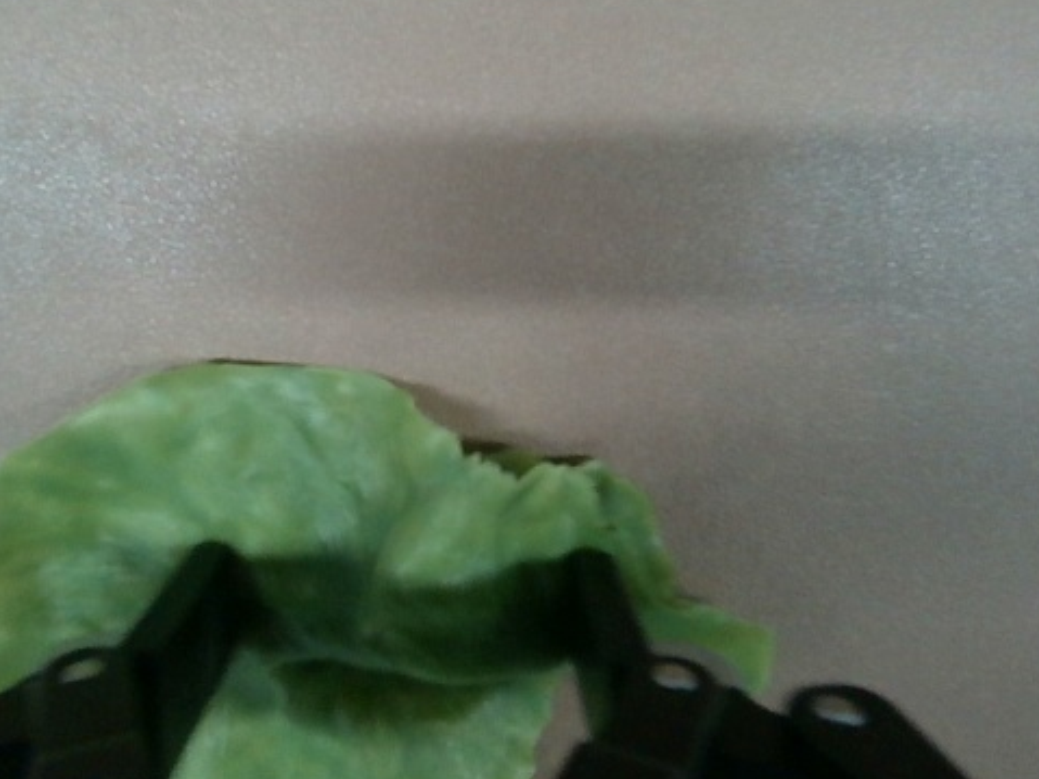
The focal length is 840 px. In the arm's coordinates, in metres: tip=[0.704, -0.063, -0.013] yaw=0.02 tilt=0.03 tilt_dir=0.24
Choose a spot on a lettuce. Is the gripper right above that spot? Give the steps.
Lettuce: at (274, 493)
Spot straight below the gripper: (401, 611)
Offset right in the image ~ -0.019 m
Offset up in the image ~ 0.031 m
Image right, in the arm's axes = (cos(yaw), sin(yaw)) = (cos(0.02), sin(0.02)) = (1.000, 0.020)
Image up, in the arm's axes = (-sin(yaw), cos(yaw)) = (-0.020, 1.000)
Move = offset right * image right + offset up * image up = -0.019 * (1.000, 0.020) + 0.031 * (-0.020, 1.000) = (-0.020, 0.031) m
Goal = tip + move = (0.704, -0.063) + (-0.020, 0.031) = (0.684, -0.032) m
Distance to move = sqrt((-0.020)**2 + 0.031**2) = 0.037 m
Lined up (within 0.02 m)? 0.037 >= 0.02, so no
